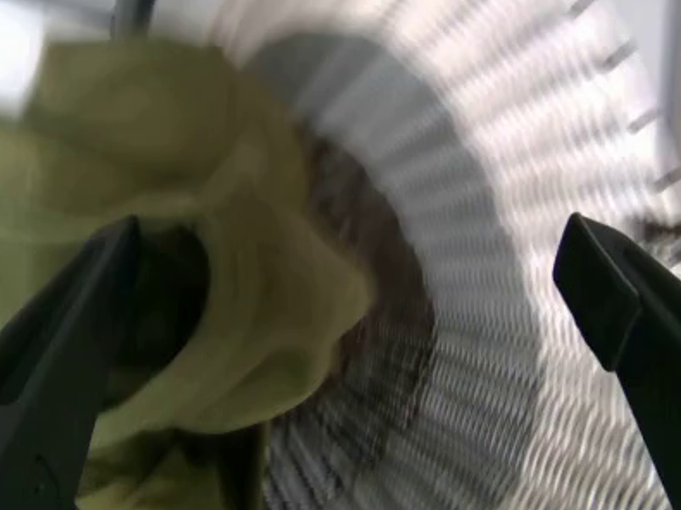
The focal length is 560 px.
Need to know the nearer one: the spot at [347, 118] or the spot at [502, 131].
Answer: the spot at [502, 131]
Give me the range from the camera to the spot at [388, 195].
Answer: approximately 570 mm
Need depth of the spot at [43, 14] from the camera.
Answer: approximately 576 mm
